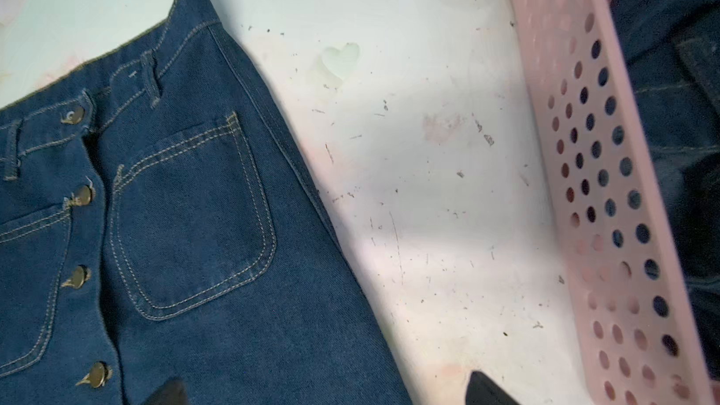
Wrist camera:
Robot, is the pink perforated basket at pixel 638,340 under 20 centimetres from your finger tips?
yes
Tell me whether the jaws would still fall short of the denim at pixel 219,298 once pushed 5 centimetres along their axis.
yes
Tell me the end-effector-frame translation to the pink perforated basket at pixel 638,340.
It's 15.1 centimetres to the right, 2.3 centimetres down and 3.7 centimetres forward.
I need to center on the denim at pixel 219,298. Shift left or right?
My answer: left.
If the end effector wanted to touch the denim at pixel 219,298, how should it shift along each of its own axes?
Measured from the fingertips in the gripper's frame, the denim at pixel 219,298 lies 7.5 centimetres to the left, 6.5 centimetres down and 11.5 centimetres forward.
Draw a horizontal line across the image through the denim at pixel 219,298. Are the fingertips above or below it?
The fingertips appear below the denim at pixel 219,298 in the image.
